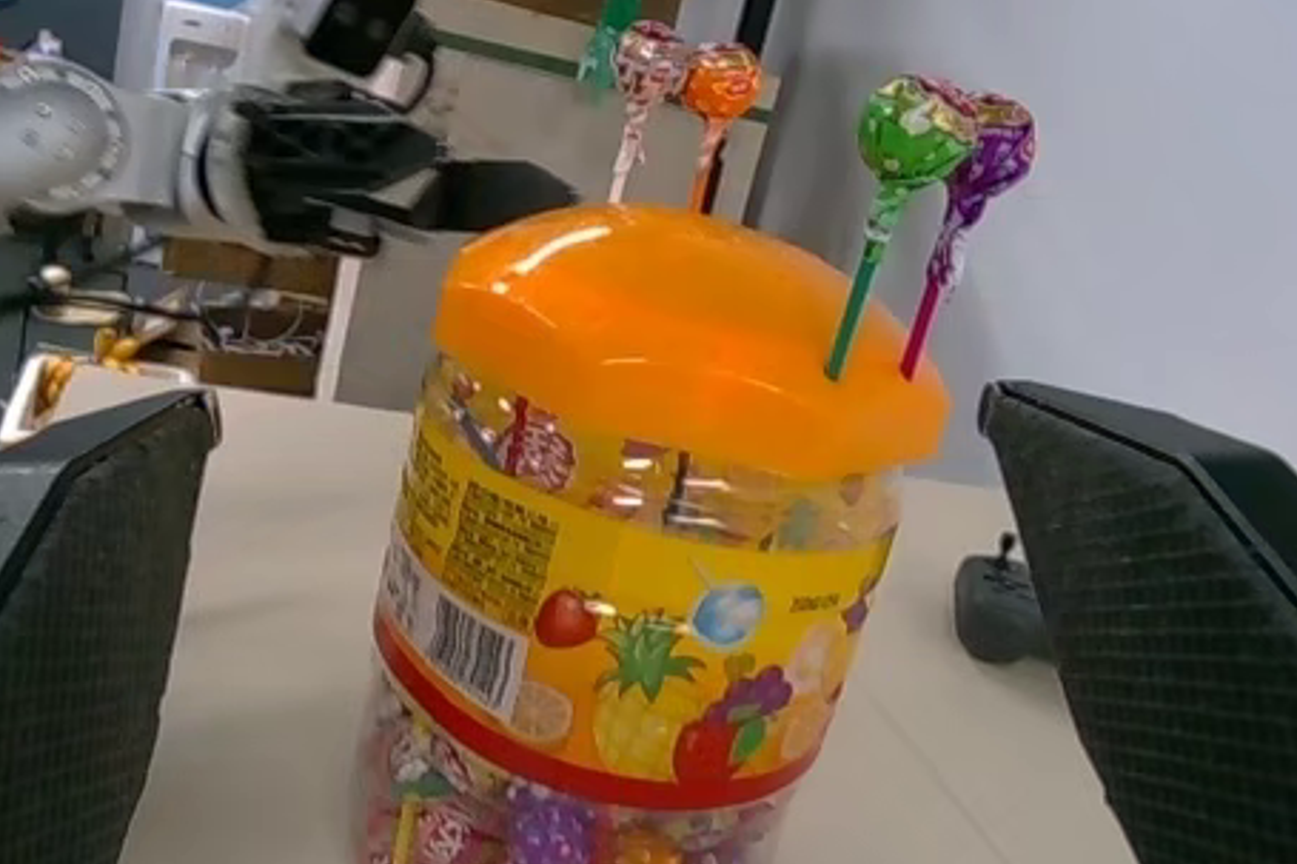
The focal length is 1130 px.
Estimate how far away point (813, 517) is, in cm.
29.2
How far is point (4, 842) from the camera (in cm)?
6.3
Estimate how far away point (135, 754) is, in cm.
8.2
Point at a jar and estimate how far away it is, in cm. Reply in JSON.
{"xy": [645, 531], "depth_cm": 28.5}
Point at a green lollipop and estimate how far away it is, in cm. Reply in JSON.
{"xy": [919, 132], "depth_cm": 27.2}
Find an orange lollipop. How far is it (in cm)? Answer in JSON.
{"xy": [722, 92], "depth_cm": 38.8}
